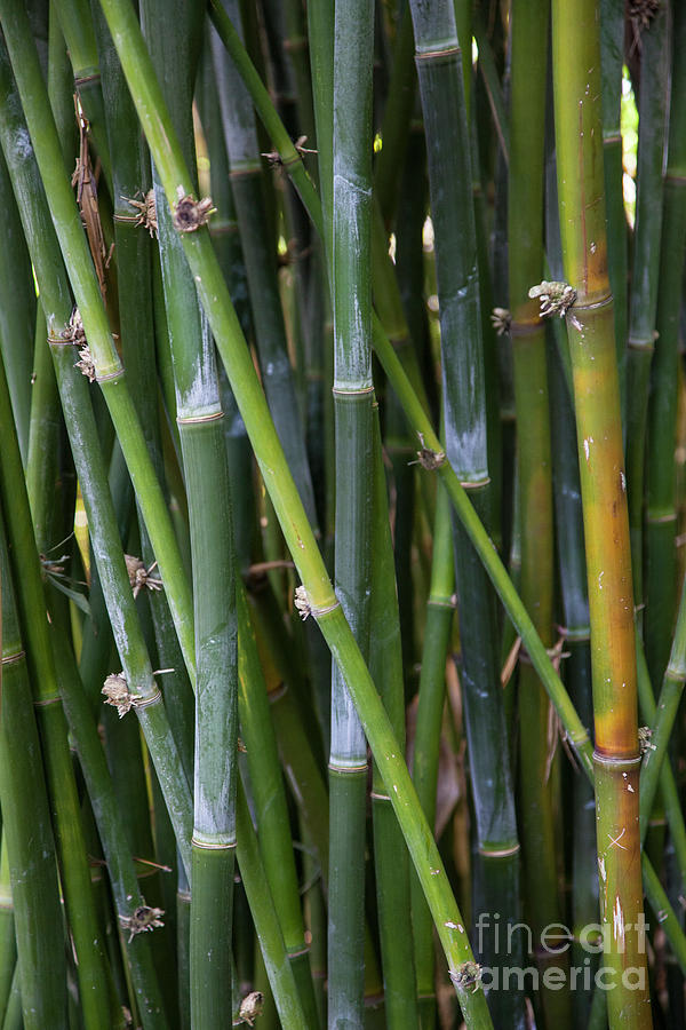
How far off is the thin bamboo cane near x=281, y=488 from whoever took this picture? The thin bamboo cane near x=281, y=488 lies at roughly 116cm from the camera.
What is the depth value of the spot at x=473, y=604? The spot at x=473, y=604 sits 147cm from the camera.
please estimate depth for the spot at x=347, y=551 Measured from the camera, the spot at x=347, y=551 is 127cm away.
